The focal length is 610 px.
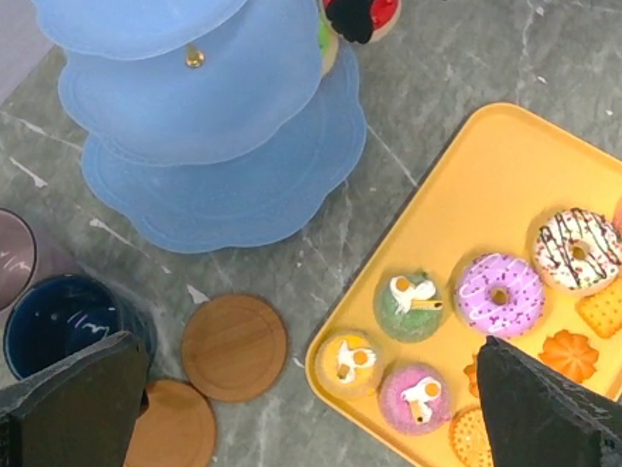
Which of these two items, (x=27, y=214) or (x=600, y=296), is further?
(x=27, y=214)

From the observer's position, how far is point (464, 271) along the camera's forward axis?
49.2 cm

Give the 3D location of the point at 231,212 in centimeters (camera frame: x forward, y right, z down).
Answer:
(54.2, -7.0, -1.7)

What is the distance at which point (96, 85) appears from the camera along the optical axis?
0.476m

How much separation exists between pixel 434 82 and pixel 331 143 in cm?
11.5

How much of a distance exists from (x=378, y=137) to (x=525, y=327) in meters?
0.214

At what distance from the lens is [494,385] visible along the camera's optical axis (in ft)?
0.430

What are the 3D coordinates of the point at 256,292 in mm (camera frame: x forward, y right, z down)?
(526, -46, 51)

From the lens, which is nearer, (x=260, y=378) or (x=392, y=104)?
(x=260, y=378)

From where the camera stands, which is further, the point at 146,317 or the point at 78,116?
the point at 146,317

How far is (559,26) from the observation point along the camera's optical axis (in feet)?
1.902

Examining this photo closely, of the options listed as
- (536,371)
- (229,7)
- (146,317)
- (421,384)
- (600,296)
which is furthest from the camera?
(146,317)

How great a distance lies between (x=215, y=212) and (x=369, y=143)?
0.152 m

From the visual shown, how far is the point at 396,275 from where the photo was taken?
0.513m

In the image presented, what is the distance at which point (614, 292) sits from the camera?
481 millimetres

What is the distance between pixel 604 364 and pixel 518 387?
412 mm

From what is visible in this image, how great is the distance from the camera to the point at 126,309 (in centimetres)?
47.0

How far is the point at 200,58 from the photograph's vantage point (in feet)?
1.583

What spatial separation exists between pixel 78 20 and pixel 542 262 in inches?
14.63

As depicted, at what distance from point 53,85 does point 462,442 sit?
50.8 cm

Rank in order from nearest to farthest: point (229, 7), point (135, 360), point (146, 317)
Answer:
point (135, 360)
point (229, 7)
point (146, 317)

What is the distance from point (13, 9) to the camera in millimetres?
586

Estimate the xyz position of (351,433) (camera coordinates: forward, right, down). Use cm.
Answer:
(47.8, 3.2, 16.0)
